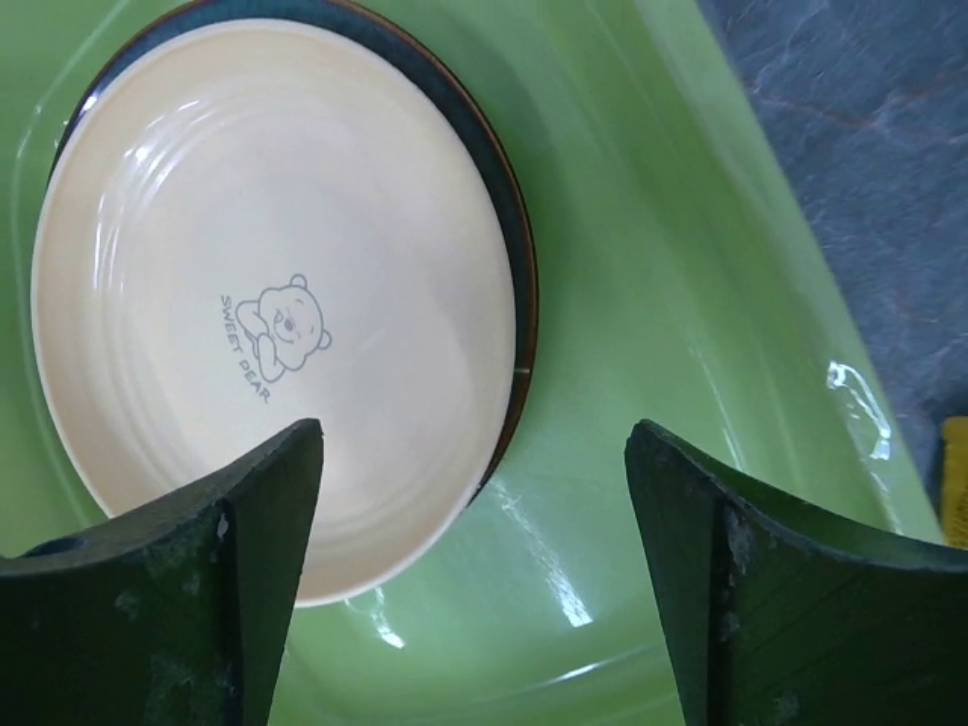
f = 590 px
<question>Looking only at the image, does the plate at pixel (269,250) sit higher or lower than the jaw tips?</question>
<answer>Higher.</answer>
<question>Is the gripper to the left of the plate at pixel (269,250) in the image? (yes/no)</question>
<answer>No.</answer>
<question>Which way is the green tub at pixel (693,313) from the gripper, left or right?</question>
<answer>Right.</answer>
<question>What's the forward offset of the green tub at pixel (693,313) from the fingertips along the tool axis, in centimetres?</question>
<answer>5.1 centimetres.</answer>
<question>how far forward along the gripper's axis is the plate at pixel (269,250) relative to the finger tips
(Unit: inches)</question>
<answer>3.7 inches.</answer>
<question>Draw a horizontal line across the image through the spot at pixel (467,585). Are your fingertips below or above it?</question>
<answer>Above.</answer>
